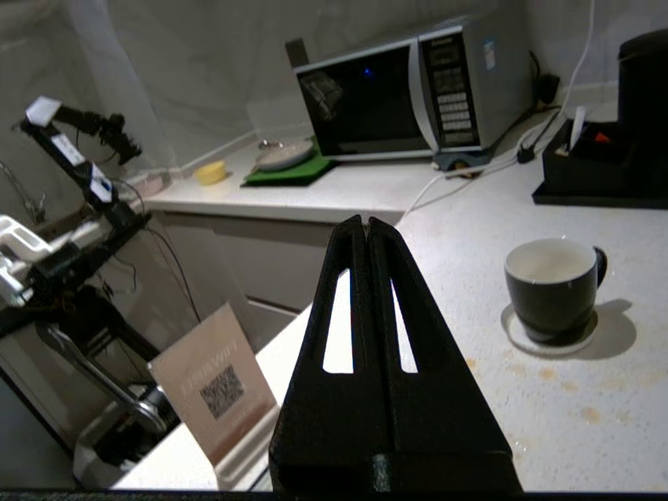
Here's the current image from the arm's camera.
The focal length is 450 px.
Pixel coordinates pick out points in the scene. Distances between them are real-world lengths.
Point (664, 186) is how far from point (245, 126)?
approximately 157.7 centimetres
Of point (580, 277) and point (426, 197), which sits deeper in the scene?
point (426, 197)
Point (245, 126) — depth?
approximately 193.4 centimetres
Let me know how far beyond point (664, 186) point (454, 200) sits along the viewing direction.
approximately 18.5 centimetres
Is the distance from the camera to point (467, 245) smaller than the distance from the camera to point (255, 416)?
no
What's the as-the-crow-flies distance from point (467, 245) to point (454, 200)?
approximately 17.9 centimetres
